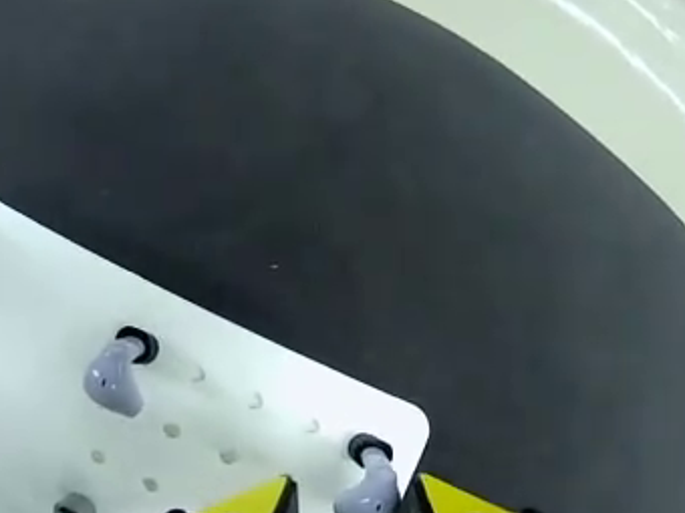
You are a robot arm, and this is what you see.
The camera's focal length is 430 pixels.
Distance from the earbud located at x=367, y=493 to the spot at x=625, y=85? Answer in centimetres. No need to be exact.
=> 31 centimeters
Distance from the spot at x=627, y=320 to the spot at x=470, y=133? Answer in centimetres. No need to be exact.
=> 12 centimeters
Distance from the spot at x=182, y=461 to the spot at x=252, y=200? Answer in centimetres. No need to be exact.
=> 9 centimeters
Distance from the spot at x=635, y=461 to the spot at x=291, y=395? Answer in centimetres. No need to be exact.
=> 17 centimeters
I want to know how far the spot at x=182, y=461 is from the camera. Answer in centimetres. No need to be exact.
=> 12 centimeters
How far away from the viewer does the earbud located at x=367, y=493 sit? Answer in centimetres. No need to be exact.
=> 10 centimeters
